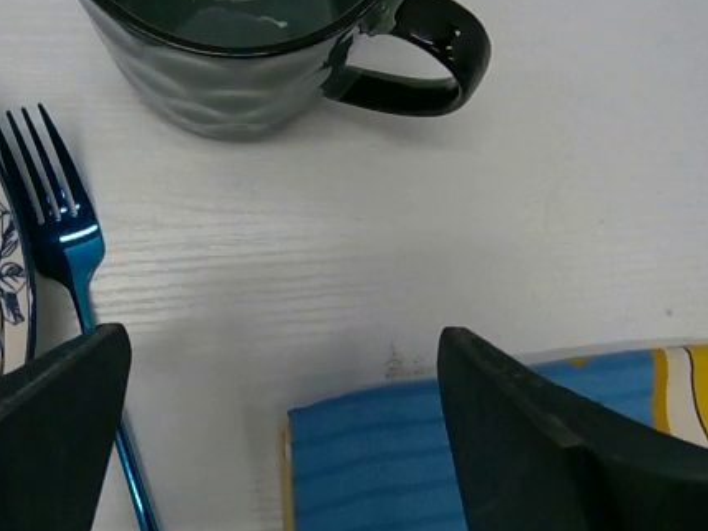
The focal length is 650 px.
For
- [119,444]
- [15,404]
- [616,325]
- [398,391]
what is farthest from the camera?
[616,325]

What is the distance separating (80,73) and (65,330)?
0.089 metres

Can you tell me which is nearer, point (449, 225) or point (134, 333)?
point (134, 333)

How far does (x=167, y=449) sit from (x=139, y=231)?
7.5cm

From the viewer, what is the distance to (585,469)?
2.94 inches

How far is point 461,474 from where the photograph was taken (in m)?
0.132

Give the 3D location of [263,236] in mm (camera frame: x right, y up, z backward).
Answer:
(-32, 10, -226)

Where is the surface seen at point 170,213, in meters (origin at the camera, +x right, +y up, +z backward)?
(-0.064, 0.018, -0.220)

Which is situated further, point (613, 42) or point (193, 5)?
point (613, 42)

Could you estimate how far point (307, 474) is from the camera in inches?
8.64

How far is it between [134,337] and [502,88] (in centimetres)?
16.3

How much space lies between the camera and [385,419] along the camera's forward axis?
22.7cm

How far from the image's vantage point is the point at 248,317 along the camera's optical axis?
0.732 ft

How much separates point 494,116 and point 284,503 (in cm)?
16.0

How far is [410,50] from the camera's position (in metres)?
0.243

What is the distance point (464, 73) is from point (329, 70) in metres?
0.037

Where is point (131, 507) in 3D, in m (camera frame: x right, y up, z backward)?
(-0.075, -0.081, -0.211)

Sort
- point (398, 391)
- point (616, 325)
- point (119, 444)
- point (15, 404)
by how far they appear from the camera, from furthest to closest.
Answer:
point (616, 325) > point (398, 391) > point (119, 444) > point (15, 404)

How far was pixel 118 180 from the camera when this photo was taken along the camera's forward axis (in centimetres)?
21.8

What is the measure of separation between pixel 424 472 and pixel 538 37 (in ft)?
0.556

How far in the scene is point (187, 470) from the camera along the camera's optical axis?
215 mm

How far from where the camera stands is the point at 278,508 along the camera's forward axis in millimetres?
221
